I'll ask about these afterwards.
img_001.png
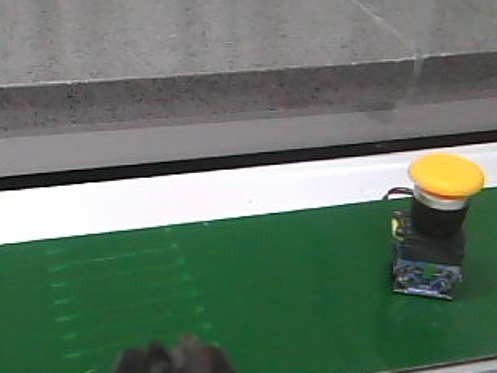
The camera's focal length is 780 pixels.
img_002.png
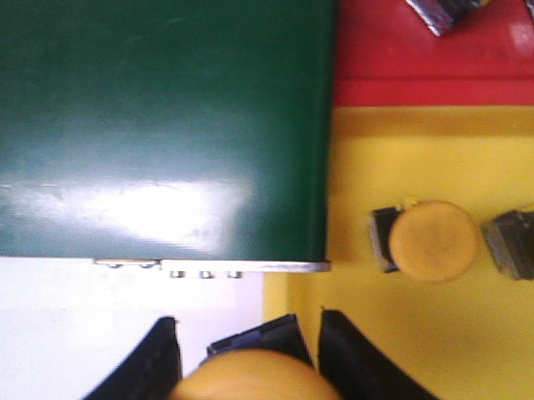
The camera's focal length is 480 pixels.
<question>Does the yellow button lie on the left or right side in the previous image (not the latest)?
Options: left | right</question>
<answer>right</answer>
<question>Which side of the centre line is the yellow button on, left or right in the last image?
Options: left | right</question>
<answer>right</answer>
